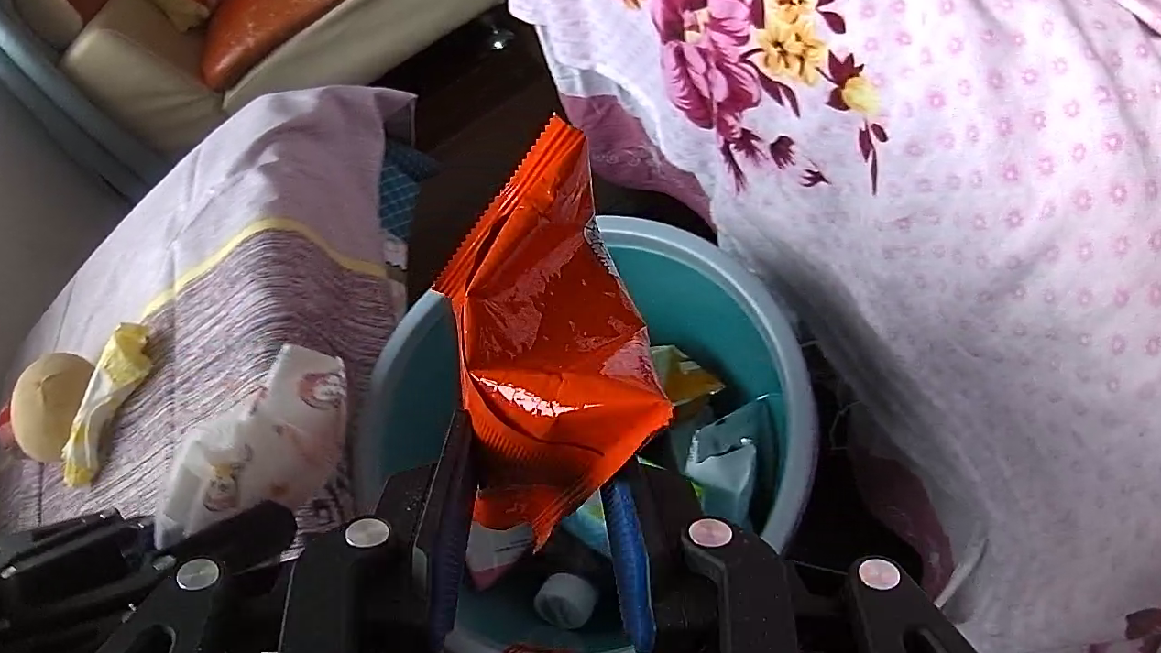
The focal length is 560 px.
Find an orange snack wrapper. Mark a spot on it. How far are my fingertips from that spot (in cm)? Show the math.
Where the fingertips would meet: pixel (542, 443), depth ≈ 12.9 cm
Orange snack wrapper: pixel (548, 357), depth ≈ 11.6 cm
Ahead = object depth − fingertip depth = 11.6 − 12.9 = -1.3 cm
Right of the fingertips ≈ 0.1 cm
Down from the fingertips ≈ -2.2 cm
Distance = √(ahead² + right² + down²) = √((-1.3)² + 0.1² + (-2.2)²) = 2.6 cm
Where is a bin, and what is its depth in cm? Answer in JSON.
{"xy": [800, 394], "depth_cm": 21.6}
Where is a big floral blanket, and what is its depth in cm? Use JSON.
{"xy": [1006, 110], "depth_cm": 12.1}
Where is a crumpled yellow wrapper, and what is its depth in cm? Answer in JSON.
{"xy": [104, 394], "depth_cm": 30.2}
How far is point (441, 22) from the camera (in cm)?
108.7
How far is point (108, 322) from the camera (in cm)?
40.0
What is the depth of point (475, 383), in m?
0.113
